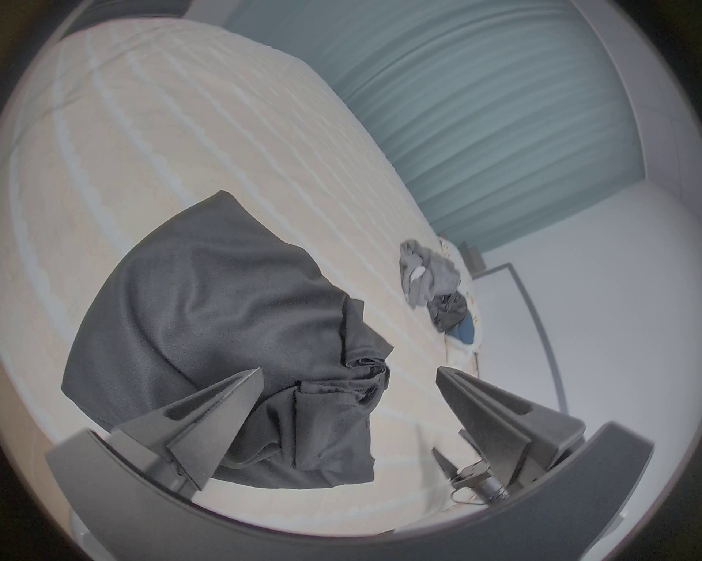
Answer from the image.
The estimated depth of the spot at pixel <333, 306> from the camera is 231 millimetres.
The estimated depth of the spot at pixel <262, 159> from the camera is 234 millimetres.
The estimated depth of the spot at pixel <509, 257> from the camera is 1294 millimetres.
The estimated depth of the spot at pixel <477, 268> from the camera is 1404 millimetres.
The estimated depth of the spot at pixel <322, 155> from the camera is 381 millimetres.
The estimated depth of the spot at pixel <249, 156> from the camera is 216 millimetres.
